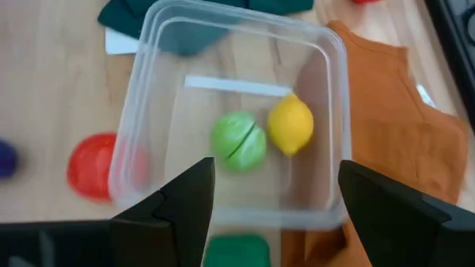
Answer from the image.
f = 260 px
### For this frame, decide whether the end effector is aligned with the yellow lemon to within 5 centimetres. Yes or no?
Yes.

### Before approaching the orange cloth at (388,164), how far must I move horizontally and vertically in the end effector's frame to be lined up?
Right by 13.0 centimetres, then down by 7.3 centimetres.

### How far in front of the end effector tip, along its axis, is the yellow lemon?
11.9 centimetres.

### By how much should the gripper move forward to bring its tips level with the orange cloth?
13.9 centimetres.

